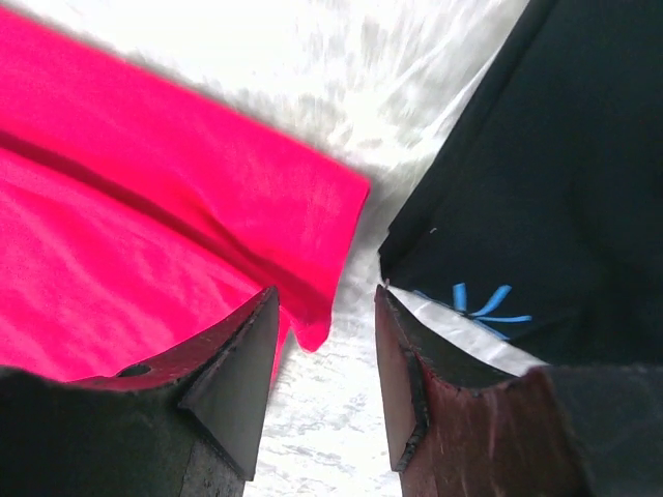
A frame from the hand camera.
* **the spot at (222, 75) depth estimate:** 167 mm.
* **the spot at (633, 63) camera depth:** 136 mm.
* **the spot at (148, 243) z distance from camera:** 201 mm.
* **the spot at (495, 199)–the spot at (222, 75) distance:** 120 mm.
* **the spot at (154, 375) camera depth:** 72 mm.
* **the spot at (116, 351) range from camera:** 233 mm.
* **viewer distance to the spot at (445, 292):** 167 mm.
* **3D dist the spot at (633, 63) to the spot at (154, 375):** 169 mm.
